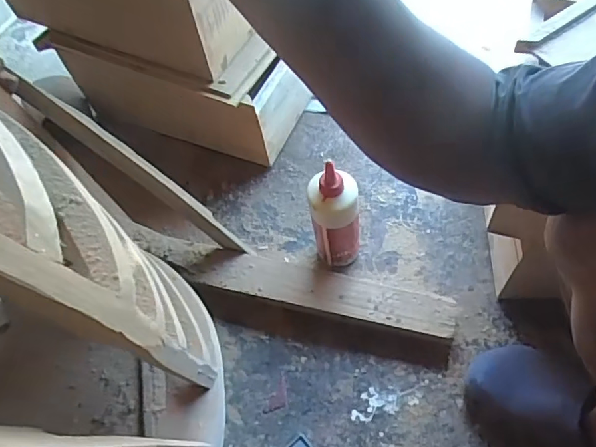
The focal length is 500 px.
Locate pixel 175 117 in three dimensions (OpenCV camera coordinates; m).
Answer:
(-0.194, -0.173, 0.855)

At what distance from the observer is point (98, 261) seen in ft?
1.08

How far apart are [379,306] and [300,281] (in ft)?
0.39

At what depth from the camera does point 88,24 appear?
2.620 ft

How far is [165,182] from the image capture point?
2.172 ft

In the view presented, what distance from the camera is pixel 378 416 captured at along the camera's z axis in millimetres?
672

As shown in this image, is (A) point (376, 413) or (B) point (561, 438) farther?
(A) point (376, 413)

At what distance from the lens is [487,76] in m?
0.31

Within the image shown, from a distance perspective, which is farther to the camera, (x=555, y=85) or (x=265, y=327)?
(x=265, y=327)

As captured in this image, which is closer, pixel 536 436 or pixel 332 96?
pixel 332 96

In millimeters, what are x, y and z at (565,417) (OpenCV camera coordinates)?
(317, 231, 564)

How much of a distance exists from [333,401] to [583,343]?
0.40 metres

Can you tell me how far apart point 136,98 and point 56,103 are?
0.32 meters

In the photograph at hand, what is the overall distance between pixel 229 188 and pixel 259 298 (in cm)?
21.2

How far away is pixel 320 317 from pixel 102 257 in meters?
0.45

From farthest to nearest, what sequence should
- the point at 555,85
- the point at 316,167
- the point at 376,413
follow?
the point at 316,167 > the point at 376,413 > the point at 555,85

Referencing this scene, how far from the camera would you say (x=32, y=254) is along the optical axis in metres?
0.26

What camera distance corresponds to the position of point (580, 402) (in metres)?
0.55

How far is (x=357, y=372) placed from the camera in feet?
2.32

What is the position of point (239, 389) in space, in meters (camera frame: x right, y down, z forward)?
(-0.075, 0.226, 0.717)

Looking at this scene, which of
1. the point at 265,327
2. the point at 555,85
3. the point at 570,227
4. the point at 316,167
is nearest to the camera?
the point at 555,85

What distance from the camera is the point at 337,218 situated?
64.4cm

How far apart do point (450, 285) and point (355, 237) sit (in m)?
0.17
